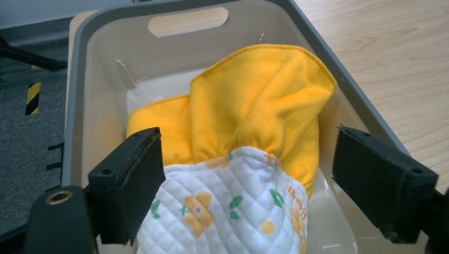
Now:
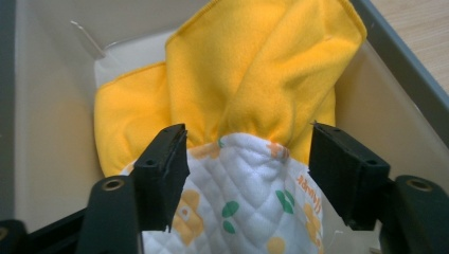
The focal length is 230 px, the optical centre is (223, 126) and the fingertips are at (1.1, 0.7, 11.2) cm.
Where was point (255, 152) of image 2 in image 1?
[256, 160]
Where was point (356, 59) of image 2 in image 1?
[331, 102]
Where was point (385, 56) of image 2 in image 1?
[352, 101]
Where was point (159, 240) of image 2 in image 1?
[174, 235]
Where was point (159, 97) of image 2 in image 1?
[181, 121]
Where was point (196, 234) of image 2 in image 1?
[206, 227]
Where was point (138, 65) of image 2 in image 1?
[163, 96]
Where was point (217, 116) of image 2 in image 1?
[228, 137]
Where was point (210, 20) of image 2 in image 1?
[227, 68]
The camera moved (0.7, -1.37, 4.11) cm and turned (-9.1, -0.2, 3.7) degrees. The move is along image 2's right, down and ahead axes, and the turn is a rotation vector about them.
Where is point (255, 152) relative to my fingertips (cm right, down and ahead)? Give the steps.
Match in image 1: (256, 160)
Lens distortion: small
Corrected for the turn = (256, 160) rotated by (9.1, 0.2, -3.7) degrees = (257, 121)
Parallax in y = 121 - 152 = -31 px
Pixels from centre = 121 - 126 = -5 px
Depth = (focal length * move down - pixels from centre * move ahead) / parallax = (230 * (-1.37) - (-5) * 4.11) / (-31) = (-315.1 - (-20.55)) / (-31) = -294.55 / (-31) = 9.5 cm
Right of the camera = (x - centre x) * depth / focal length = (255 - 223) * 9.5 / 230 = 1.3 cm
Down from the camera = (y - centre y) * depth / focal length = (152 - 126) * 9.5 / 230 = 1.1 cm
From the fingertips = (right, down, depth) - fingertips = (1.3, 1.1, 9.5) - (1.1, 0.7, 11.2) = (0.2, 0.4, -1.7) cm
Between the fingers? yes
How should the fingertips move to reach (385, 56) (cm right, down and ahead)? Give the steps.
Match in image 1: (352, 101)
Lens distortion: small
Corrected for the turn = (352, 101) rotated by (9.1, 0.2, -3.7) degrees = (354, 54)
Parallax in x = 354 - 385 = -31 px
Pixels from centre = 354 - 223 = 131 px
Depth = (focal length * move right - pixels from centre * move ahead) / parallax = (230 * 0.7 - 131 * 4.11) / (-31) = (161 - 538.41) / (-31) = -377.41 / (-31) = 12.2 cm
Right of the camera = (x - centre x) * depth / focal length = (385 - 223) * 12.2 / 230 = 8.6 cm
Down from the camera = (y - centre y) * depth / focal length = (56 - 126) * 12.2 / 230 = -3.7 cm
From the fingertips = (right, down, depth) - fingertips = (8.6, -3.7, 12.2) - (1.1, 0.7, 11.2) = (7.5, -4.4, 1.0) cm
Between the fingers? no
